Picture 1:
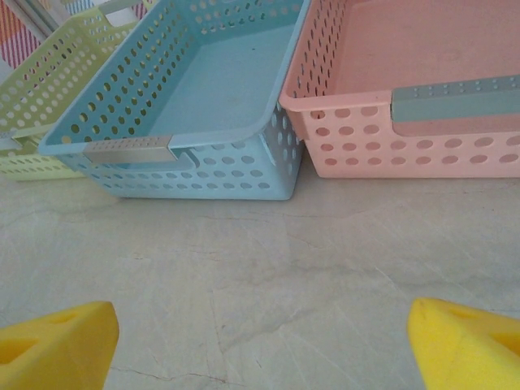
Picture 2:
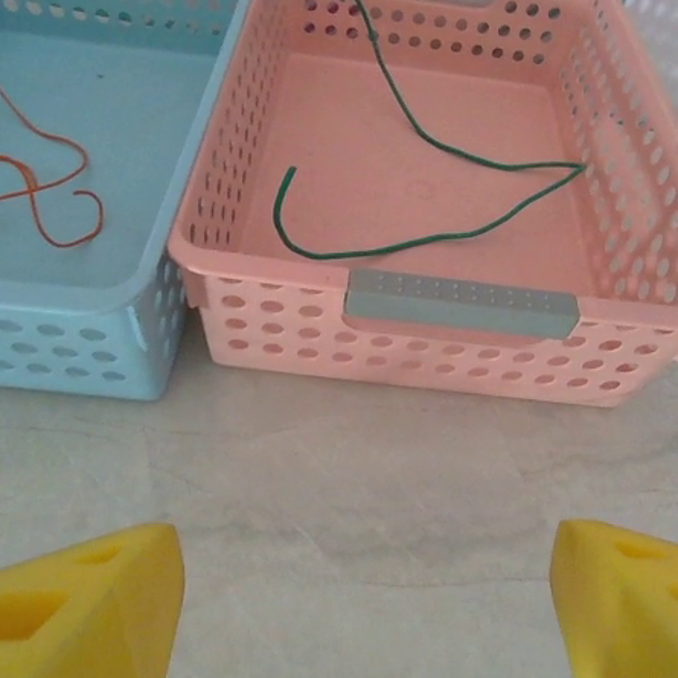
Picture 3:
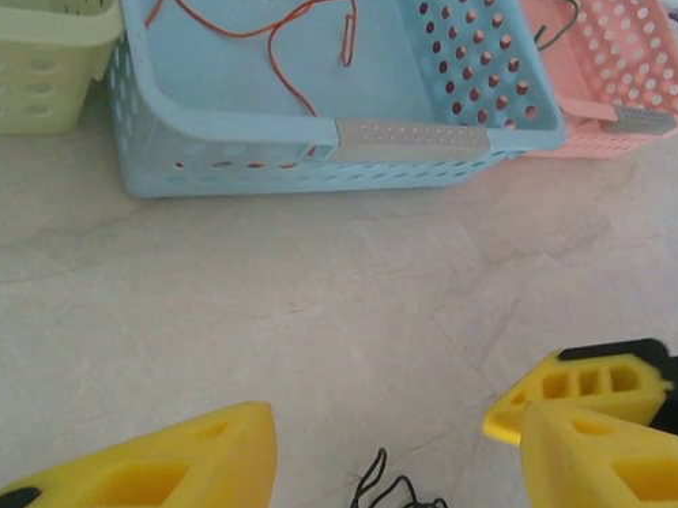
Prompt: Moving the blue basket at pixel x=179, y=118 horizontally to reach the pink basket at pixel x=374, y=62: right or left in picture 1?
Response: right

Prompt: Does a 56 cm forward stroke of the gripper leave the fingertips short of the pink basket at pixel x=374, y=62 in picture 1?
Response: no

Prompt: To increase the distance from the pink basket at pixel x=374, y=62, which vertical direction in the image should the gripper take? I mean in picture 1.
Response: down

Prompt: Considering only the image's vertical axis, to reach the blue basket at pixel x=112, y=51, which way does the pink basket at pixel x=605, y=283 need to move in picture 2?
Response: up

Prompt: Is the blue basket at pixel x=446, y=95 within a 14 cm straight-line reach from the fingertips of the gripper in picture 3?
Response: no

